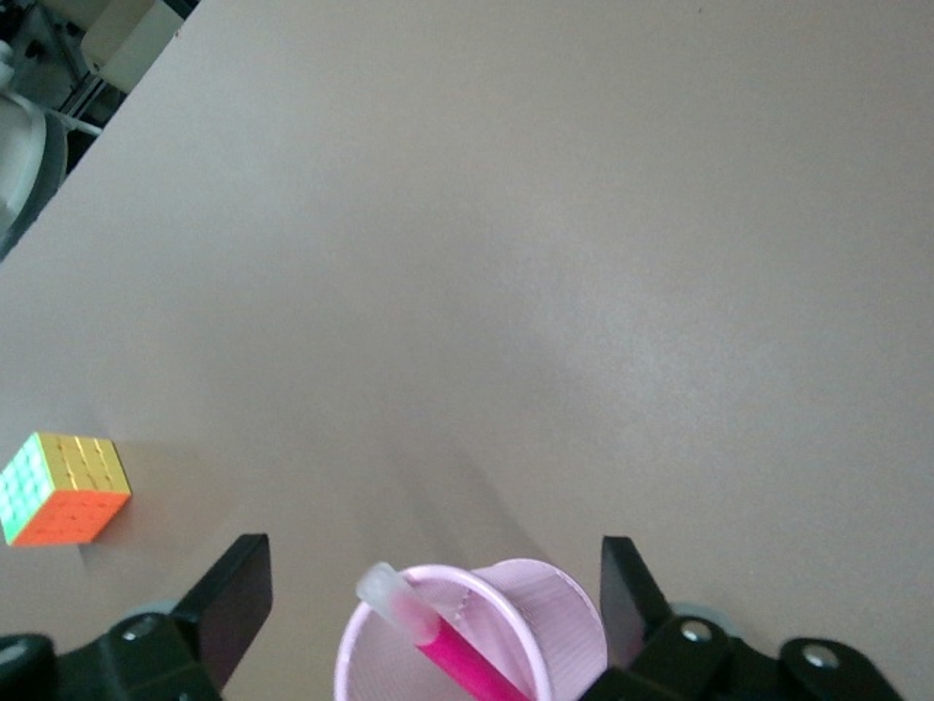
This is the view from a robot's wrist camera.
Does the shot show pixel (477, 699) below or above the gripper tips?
below

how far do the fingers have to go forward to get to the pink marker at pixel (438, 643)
approximately 5.4 centimeters

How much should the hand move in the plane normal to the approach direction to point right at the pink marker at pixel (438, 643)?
left by 0.3 centimeters, down by 5.6 centimeters

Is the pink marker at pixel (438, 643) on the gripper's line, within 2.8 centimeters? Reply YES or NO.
NO

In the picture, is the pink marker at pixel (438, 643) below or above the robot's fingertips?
below

